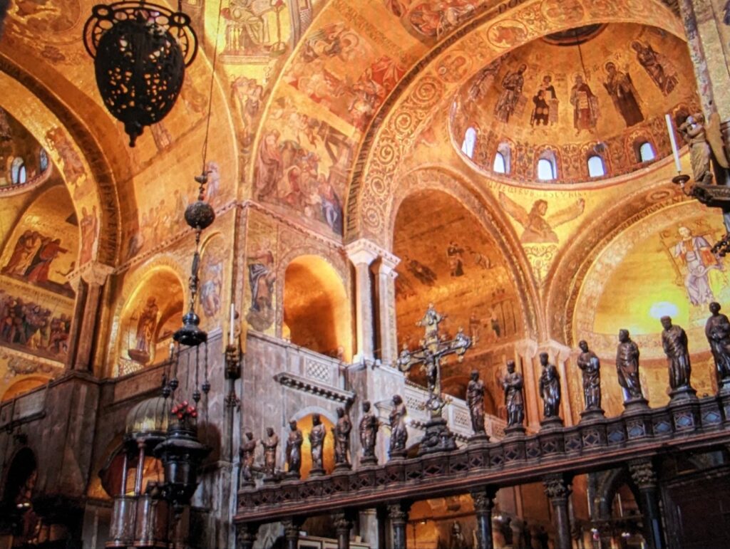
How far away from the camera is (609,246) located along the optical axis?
63.7 ft

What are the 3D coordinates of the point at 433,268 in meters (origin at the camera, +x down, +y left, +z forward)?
(-0.17, -1.87, 20.56)

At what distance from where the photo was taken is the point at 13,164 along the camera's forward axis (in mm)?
19500

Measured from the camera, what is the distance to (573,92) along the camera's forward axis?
64.2 ft

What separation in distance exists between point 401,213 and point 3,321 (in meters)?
10.5

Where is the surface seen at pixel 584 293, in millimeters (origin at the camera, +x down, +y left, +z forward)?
(502, -5717, 19734)

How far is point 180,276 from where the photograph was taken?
14.7 meters

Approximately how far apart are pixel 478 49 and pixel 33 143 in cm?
1163

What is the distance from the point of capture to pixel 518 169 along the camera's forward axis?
1988cm

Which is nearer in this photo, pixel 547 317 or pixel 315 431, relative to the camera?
pixel 315 431

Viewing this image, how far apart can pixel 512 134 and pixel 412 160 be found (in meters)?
3.94

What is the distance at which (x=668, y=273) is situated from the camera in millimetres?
20422

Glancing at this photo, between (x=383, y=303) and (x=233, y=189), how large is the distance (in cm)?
371

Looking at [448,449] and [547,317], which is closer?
[448,449]

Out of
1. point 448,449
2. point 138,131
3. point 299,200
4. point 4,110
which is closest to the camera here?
point 138,131

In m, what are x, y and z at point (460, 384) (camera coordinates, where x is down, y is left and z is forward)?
(2.96, -2.55, 20.28)

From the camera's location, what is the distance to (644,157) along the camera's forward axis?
1923cm

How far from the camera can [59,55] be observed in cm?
1479

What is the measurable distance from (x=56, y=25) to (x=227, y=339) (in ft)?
22.4

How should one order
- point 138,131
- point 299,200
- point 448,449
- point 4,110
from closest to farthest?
point 138,131 → point 448,449 → point 299,200 → point 4,110

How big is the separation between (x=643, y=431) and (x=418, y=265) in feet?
43.1

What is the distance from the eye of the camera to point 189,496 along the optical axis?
1106cm
